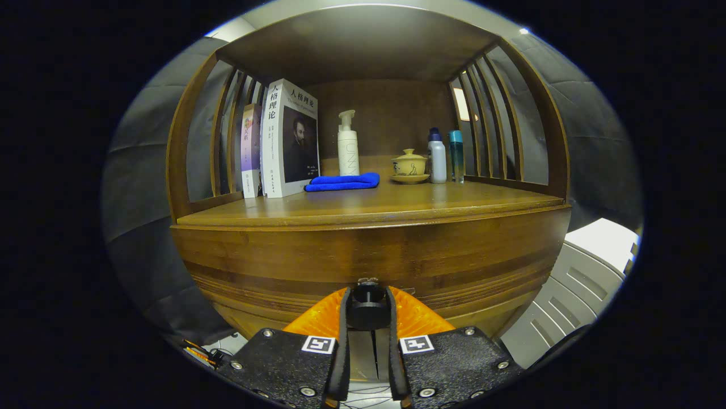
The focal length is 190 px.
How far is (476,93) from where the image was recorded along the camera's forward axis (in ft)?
0.92

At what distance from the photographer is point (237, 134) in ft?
0.93

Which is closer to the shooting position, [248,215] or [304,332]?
[304,332]

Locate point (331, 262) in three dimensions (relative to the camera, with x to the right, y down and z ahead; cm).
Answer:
(-3.1, 5.0, 15.3)

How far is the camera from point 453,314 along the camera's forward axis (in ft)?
0.51

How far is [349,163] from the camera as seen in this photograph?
0.37 metres

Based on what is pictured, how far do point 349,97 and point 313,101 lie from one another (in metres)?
0.12

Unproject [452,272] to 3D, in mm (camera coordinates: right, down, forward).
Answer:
(80, 66, 153)

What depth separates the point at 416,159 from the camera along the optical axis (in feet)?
1.15

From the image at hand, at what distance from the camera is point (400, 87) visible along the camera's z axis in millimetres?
413

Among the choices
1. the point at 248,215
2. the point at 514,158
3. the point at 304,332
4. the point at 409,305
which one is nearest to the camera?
the point at 304,332

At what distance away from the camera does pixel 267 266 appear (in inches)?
6.06

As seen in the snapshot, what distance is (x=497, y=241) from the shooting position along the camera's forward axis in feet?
0.48

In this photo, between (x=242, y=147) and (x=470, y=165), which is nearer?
(x=242, y=147)

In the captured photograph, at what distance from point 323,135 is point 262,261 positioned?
41.7 cm

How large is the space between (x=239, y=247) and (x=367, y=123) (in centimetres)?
44.8

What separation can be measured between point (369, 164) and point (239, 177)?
0.32 meters
